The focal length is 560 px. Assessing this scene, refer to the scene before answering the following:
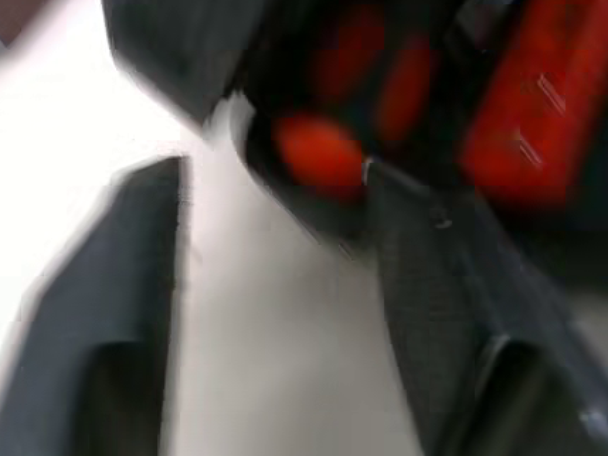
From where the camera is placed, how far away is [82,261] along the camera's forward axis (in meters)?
0.067

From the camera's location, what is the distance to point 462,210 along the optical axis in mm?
79

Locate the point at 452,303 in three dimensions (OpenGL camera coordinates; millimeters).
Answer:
(17, -9, -68)

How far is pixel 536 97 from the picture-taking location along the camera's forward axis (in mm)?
115

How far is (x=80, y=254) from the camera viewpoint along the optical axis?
0.223ft

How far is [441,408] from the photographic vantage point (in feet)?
0.240

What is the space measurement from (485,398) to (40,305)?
5.5cm

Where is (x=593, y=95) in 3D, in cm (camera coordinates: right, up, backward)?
(5.7, 2.6, -11.4)

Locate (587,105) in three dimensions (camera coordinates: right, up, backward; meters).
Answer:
(0.055, 0.024, -0.113)

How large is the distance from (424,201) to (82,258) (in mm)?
47

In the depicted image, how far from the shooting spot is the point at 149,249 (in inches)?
2.69

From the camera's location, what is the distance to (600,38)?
0.387 feet

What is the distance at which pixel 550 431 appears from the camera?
0.072 meters

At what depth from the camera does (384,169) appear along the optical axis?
102mm
